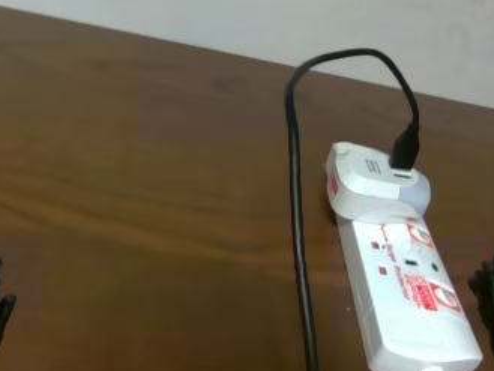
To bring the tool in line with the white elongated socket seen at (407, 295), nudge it right.
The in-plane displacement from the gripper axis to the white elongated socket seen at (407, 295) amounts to 10.7 centimetres right and 14.8 centimetres down.
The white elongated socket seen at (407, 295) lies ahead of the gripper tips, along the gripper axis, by 15.2 centimetres.
